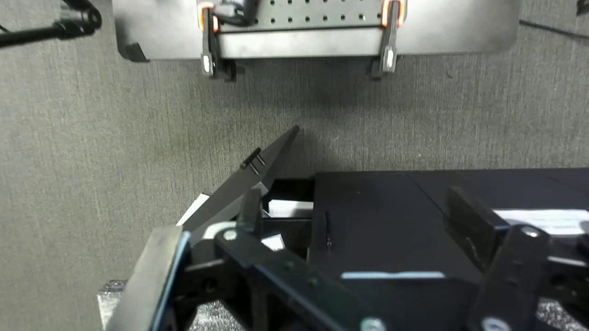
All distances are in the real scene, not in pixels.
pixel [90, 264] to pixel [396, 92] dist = 1.5 metres
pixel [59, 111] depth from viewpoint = 1.4 metres
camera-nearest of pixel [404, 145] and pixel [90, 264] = pixel [404, 145]
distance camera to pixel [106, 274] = 1.6 metres
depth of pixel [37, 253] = 1.6 metres
